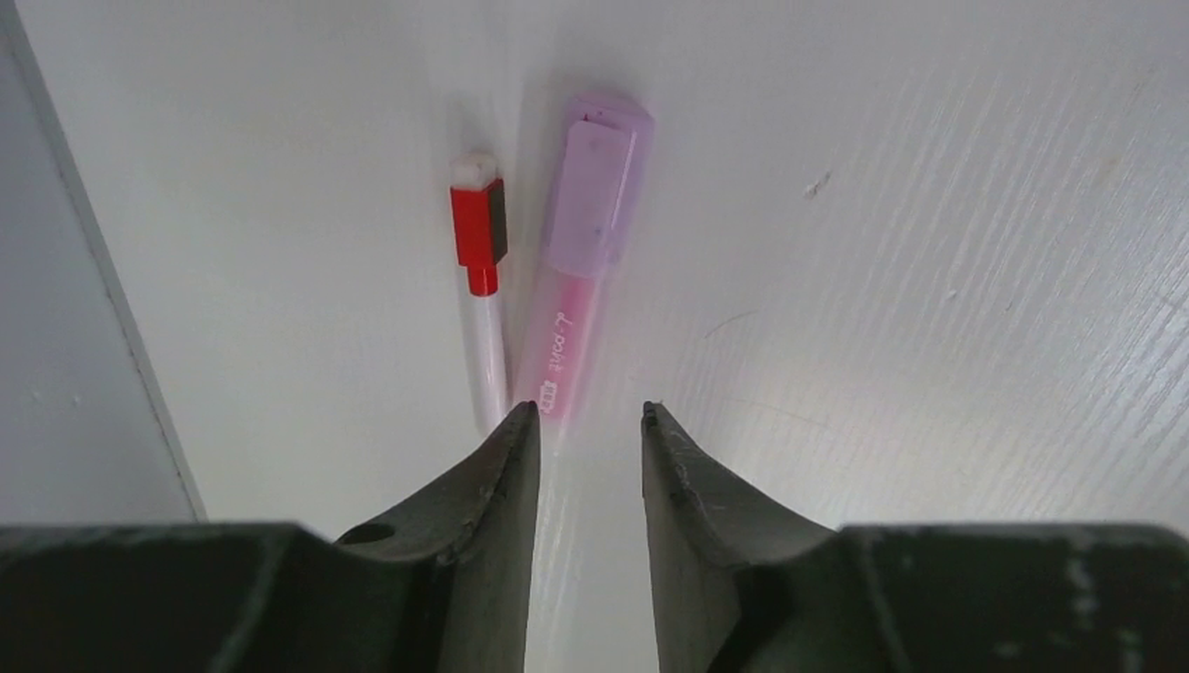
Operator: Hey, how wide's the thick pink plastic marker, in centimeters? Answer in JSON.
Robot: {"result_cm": 2.2}
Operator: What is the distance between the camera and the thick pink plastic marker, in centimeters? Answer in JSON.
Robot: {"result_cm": 15.8}
